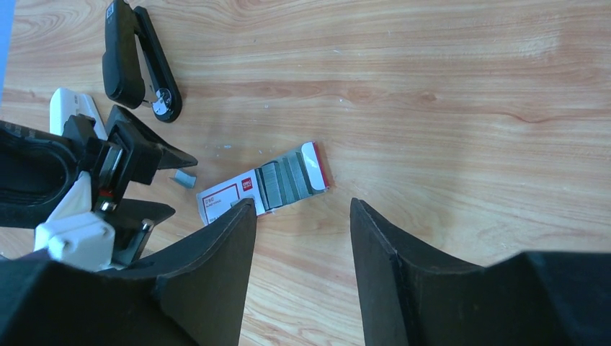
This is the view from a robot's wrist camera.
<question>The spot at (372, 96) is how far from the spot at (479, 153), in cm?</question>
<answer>8.1</answer>
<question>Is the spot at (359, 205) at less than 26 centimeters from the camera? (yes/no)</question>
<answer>Yes</answer>
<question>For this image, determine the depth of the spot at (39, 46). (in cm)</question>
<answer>47.9</answer>
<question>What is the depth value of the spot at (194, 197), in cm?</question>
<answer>30.3</answer>
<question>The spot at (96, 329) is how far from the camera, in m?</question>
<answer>0.043</answer>
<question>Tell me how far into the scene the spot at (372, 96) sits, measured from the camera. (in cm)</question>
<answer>22.8</answer>
